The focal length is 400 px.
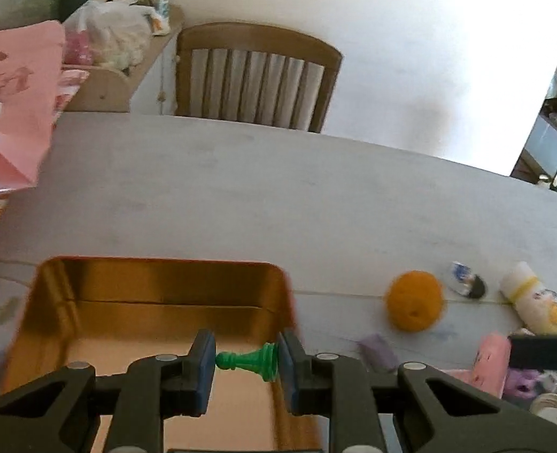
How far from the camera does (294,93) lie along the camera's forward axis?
3.677ft

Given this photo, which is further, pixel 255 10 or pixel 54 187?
pixel 255 10

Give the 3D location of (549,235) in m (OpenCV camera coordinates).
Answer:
(0.433, 0.009, 0.530)

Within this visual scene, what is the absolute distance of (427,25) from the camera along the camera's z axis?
3.458 ft

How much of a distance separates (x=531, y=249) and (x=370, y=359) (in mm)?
346

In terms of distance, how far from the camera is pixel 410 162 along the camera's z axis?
59.1cm

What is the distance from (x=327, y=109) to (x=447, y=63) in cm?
45.0

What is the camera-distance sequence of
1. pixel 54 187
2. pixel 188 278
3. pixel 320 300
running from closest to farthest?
pixel 188 278, pixel 320 300, pixel 54 187

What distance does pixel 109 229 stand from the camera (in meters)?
0.37

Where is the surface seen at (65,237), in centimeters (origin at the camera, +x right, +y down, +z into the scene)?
(-20.8, 0.9, 35.3)

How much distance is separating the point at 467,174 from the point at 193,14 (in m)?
0.85

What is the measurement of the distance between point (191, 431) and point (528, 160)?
10.354 feet

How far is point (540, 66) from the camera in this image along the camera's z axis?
3.690 ft

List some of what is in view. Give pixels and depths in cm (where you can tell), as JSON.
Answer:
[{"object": "orange ball", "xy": [416, 301], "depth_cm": 31.6}, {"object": "white bottle", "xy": [533, 299], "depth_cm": 35.7}, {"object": "table", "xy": [250, 186], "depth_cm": 46.6}, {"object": "wooden chair", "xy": [255, 79], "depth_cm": 110.1}, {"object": "open red tin", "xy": [154, 277], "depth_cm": 28.6}, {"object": "small green chess pawn", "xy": [250, 359]}]

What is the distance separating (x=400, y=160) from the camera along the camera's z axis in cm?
58.6

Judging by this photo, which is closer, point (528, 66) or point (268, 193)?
point (268, 193)

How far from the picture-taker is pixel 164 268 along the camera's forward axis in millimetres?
282

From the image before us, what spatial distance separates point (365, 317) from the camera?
0.35 m
